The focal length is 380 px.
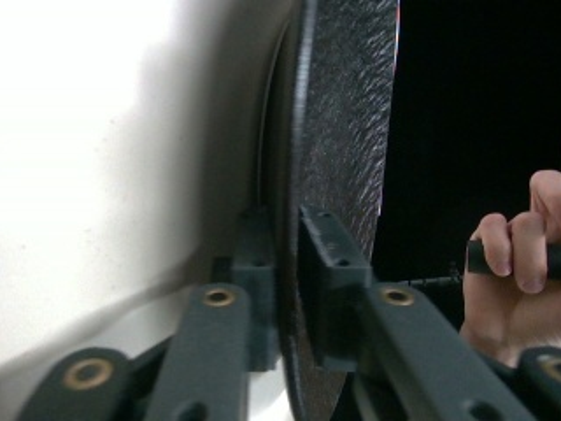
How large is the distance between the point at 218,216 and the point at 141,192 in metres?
0.032

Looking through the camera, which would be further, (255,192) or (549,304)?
(549,304)

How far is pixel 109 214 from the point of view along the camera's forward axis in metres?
0.068

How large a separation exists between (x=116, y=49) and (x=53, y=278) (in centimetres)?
4.0

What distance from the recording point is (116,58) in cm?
6.4

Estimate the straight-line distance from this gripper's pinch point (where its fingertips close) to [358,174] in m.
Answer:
0.107

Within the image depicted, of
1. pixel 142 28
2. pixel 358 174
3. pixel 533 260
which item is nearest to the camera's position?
pixel 142 28

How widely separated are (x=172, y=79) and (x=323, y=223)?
0.048m

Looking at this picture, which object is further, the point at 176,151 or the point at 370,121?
the point at 370,121

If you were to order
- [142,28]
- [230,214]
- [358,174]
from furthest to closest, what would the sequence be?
[358,174]
[230,214]
[142,28]

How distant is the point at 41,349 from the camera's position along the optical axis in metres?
0.055

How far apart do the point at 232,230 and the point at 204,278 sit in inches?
0.61

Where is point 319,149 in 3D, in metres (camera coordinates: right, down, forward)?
(0.014, -0.022, 0.138)

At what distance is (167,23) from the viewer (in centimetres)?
7.5

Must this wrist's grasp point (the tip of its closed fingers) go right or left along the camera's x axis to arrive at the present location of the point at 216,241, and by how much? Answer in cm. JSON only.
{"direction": "left", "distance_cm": 1.7}

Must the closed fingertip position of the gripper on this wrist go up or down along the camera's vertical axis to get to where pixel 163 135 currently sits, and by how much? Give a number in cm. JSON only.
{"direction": "up", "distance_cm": 2.3}

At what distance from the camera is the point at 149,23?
71 millimetres

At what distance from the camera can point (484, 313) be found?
0.960ft

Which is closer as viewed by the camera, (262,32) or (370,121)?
(262,32)

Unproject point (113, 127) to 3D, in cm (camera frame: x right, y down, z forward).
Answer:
(-3.0, -1.5, 6.6)

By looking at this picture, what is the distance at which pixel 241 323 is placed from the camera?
61 mm

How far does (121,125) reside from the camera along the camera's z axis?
2.66 inches

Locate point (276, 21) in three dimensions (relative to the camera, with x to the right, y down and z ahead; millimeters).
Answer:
(-1, -53, 107)

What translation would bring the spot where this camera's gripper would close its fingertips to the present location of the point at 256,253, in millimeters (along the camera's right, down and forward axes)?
(-6, 2, -32)

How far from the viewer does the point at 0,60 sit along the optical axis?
4.6 cm

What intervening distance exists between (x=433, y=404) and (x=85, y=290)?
0.056 meters

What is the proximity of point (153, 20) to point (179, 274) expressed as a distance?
0.185ft
